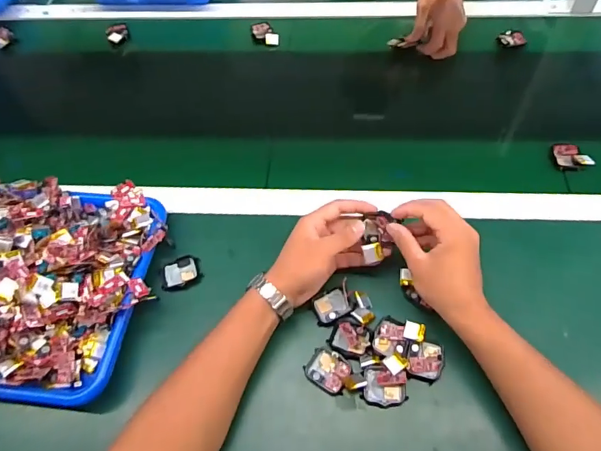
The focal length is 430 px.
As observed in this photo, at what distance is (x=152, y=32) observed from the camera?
2.627ft

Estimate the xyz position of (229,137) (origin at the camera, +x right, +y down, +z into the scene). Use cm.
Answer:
(-12.9, -16.3, 80.7)

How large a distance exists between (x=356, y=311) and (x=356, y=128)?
2.312ft

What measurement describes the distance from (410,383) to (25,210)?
47.4 centimetres

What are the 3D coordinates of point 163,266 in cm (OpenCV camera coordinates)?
(-16.5, 5.0, 53.8)

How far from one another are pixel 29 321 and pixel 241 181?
0.433m

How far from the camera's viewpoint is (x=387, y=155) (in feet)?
2.065

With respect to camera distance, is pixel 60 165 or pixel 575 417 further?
pixel 60 165

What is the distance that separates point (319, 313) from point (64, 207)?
0.318 metres

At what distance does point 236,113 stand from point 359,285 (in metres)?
0.452

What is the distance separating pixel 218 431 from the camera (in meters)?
0.415

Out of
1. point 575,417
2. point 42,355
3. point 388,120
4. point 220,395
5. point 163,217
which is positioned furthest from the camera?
point 388,120

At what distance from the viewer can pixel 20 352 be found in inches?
18.29

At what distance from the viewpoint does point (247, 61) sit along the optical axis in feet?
2.620

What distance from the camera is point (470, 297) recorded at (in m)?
0.405

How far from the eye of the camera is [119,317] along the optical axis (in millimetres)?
479

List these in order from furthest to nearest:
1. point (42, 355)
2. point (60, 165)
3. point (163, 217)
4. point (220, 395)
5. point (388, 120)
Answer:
point (388, 120), point (60, 165), point (163, 217), point (42, 355), point (220, 395)

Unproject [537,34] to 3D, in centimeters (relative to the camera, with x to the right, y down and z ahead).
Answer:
(42.4, -34.1, 74.1)

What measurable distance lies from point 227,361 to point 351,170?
0.336m

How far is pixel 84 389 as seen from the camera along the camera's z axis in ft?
1.474

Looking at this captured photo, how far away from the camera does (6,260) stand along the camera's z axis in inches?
18.70

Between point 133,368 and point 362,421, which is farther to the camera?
point 133,368

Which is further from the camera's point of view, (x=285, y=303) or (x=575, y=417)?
(x=285, y=303)
